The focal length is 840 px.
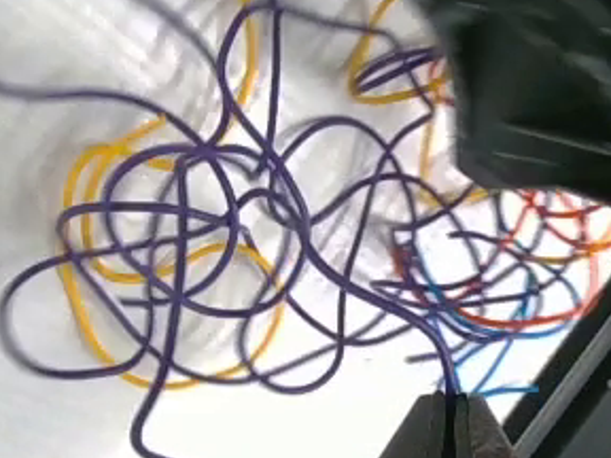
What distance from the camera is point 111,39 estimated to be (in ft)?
0.618

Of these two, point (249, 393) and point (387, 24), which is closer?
point (387, 24)

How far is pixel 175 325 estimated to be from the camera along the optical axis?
0.219 meters

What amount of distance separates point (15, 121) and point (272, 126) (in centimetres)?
5.6

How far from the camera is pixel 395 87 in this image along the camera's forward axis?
0.728 feet

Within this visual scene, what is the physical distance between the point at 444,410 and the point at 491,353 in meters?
0.146

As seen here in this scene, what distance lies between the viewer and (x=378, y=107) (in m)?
0.222

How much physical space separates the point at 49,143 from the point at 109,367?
5.8 cm

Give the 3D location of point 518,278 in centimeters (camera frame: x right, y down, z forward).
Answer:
(6.9, 1.6, 26.8)

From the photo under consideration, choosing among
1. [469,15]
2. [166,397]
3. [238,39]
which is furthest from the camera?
[166,397]

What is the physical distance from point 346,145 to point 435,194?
0.110 ft

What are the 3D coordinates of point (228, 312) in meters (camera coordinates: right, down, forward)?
(-0.020, 0.022, 0.225)

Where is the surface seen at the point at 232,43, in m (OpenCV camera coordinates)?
(-0.016, -0.041, 0.200)

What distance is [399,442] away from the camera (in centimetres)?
11.9

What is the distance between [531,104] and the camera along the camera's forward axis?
147 millimetres

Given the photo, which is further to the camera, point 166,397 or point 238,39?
point 166,397

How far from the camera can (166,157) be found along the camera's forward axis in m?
0.202

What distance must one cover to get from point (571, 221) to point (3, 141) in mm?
170

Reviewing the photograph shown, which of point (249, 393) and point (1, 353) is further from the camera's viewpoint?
point (249, 393)

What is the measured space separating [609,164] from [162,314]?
0.117 meters

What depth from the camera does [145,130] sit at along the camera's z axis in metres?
0.198

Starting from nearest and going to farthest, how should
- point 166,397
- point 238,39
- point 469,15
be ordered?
point 469,15 → point 238,39 → point 166,397

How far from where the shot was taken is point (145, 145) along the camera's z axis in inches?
7.85
